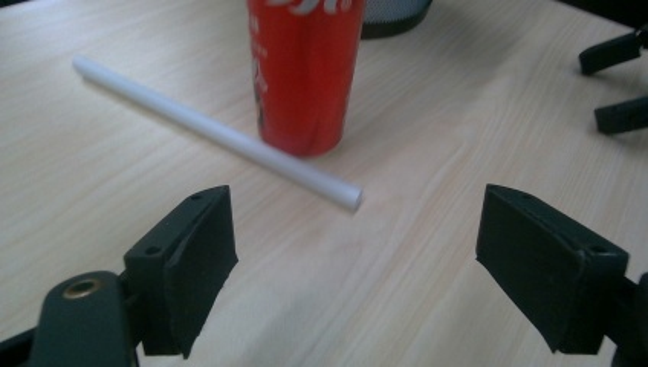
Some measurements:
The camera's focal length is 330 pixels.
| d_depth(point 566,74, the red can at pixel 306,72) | 13.4 centimeters. |
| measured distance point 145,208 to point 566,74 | 36.3 centimeters. |
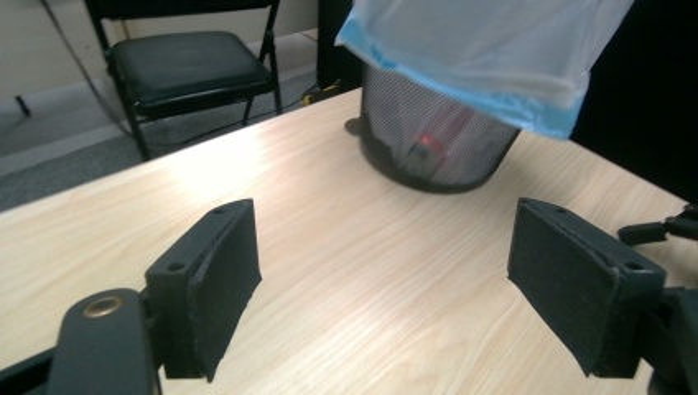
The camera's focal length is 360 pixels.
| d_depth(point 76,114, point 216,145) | 105.8 centimeters. |
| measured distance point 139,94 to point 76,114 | 82.9 centimeters. |
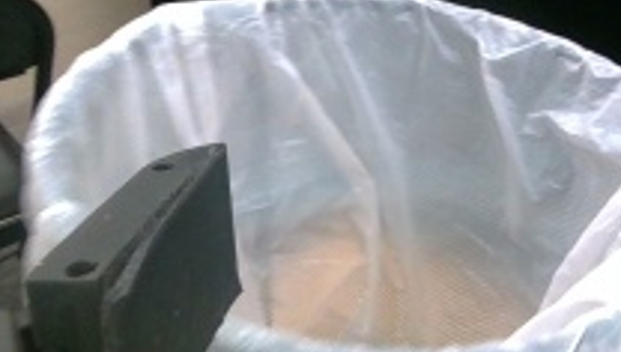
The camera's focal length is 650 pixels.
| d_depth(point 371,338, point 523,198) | 7.9 centimeters. |
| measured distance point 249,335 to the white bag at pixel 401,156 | 22.1 centimeters. |
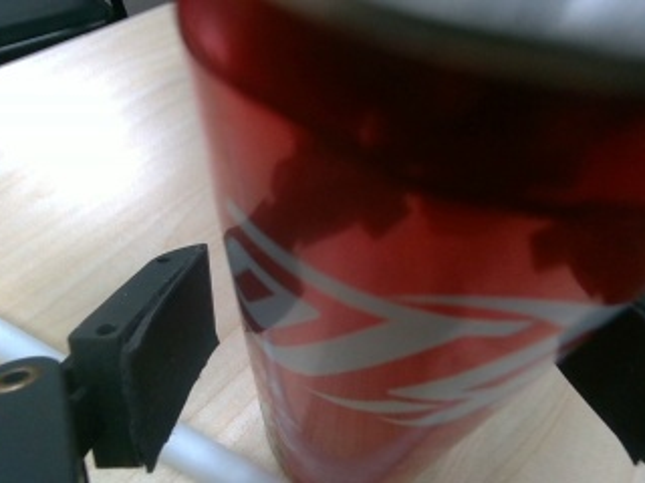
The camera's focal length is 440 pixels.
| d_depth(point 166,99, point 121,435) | 18.9 centimeters. |
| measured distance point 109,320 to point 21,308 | 13.1 centimeters. |
